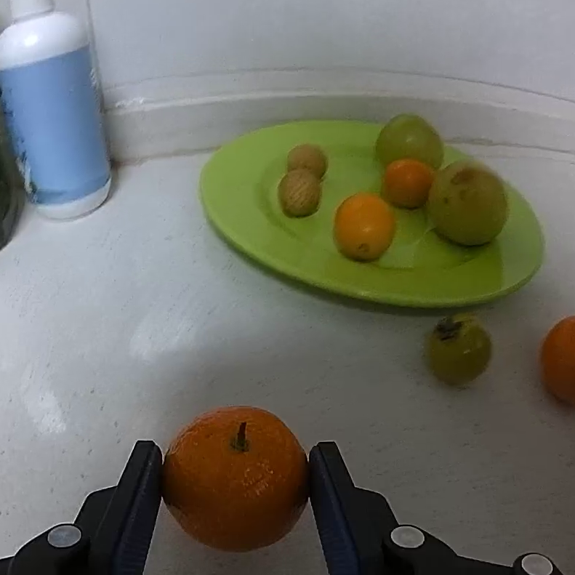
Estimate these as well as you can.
(1) Width across the orange, please. (Unit: meters) Tell me briefly.
Solution: The width of the orange is 0.04 m.
(2) Report the depth value at the orange. (Unit: meters) Tell me briefly.
Solution: The distance from the camera to the orange is 0.10 m.
